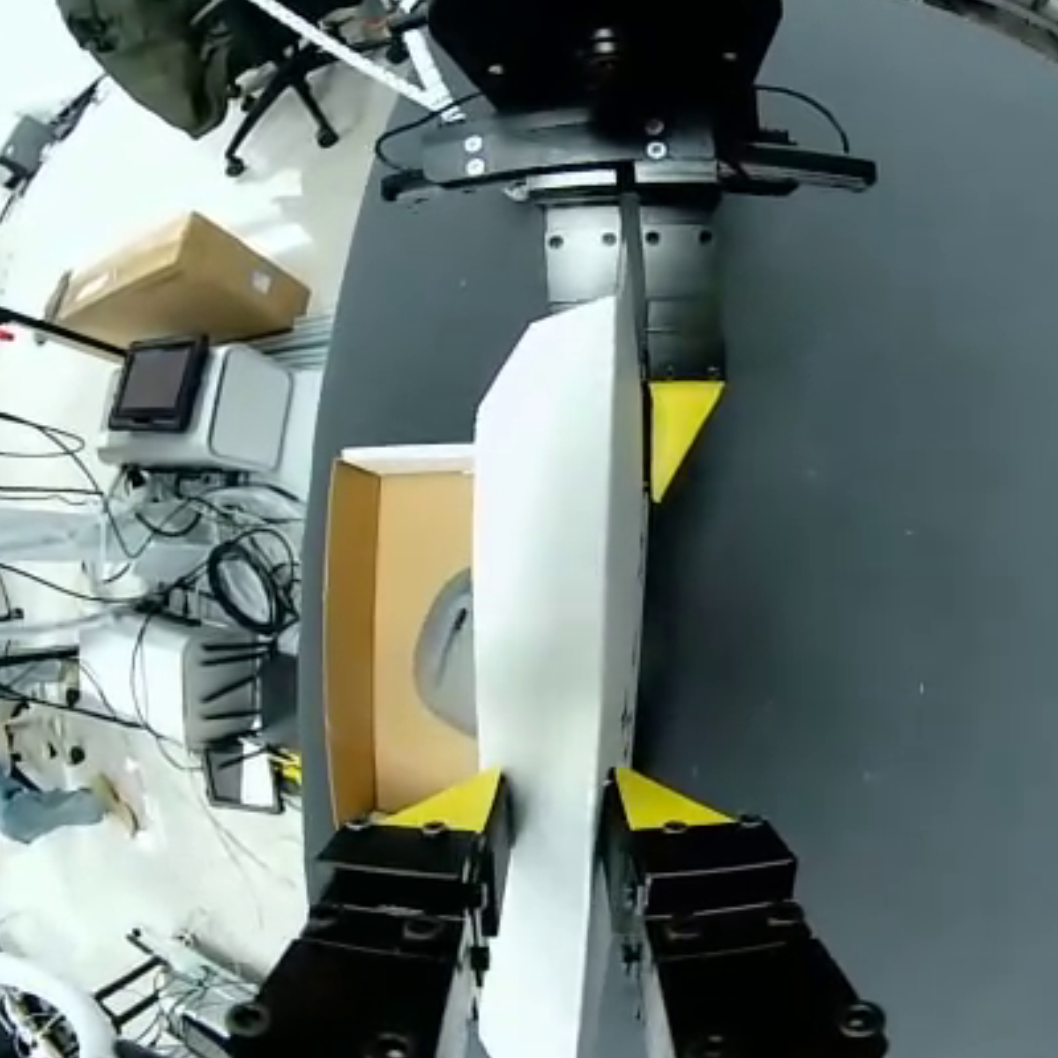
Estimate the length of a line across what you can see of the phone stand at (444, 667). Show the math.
Real span ≈ 7.0 cm
Endpoints: (444, 583), (444, 723)
Span in the image = 723 − 583 = 140 px
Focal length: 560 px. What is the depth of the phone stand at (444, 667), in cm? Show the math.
Depth = focal length × real span ÷ span in the image = 560 × 7.0 ÷ 140 = 28.0 cm
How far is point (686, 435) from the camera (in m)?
0.145
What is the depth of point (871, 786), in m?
0.236
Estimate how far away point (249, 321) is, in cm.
104.6
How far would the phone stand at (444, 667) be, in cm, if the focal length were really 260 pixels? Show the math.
Depth = focal length × real span ÷ span in the image = 260 × 7.0 ÷ 140 = 13.0 cm
